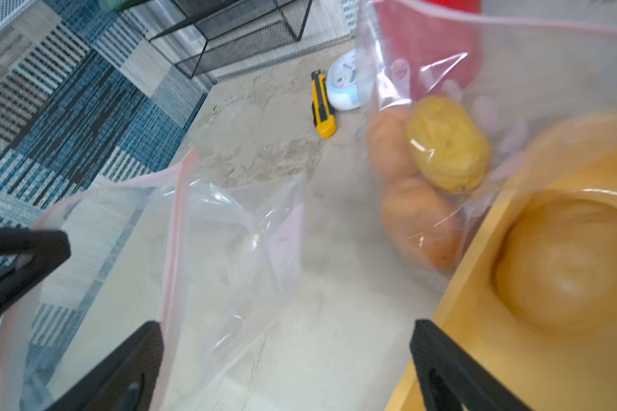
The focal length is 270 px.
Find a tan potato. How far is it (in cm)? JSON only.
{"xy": [421, 222], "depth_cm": 22.9}
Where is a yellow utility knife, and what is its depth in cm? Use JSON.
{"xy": [322, 111], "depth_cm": 43.9}
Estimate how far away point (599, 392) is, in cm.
17.7
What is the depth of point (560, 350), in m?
0.195
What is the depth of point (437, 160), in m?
0.231
